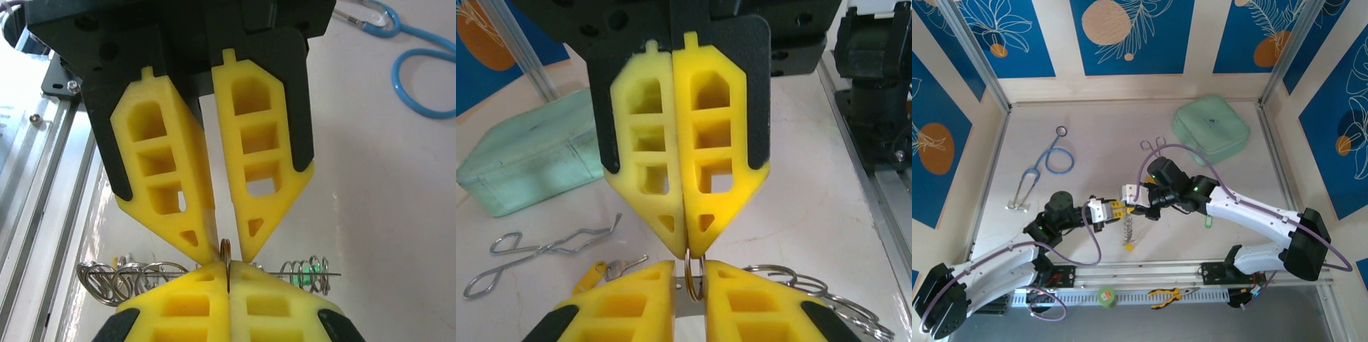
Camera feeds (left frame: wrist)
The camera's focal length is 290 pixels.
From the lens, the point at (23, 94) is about 30.6 centimeters away.
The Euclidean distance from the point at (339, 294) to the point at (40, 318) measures 26.0 centimeters.
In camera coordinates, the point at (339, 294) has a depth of 27.0 centimeters.
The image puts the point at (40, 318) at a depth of 23.1 centimeters.
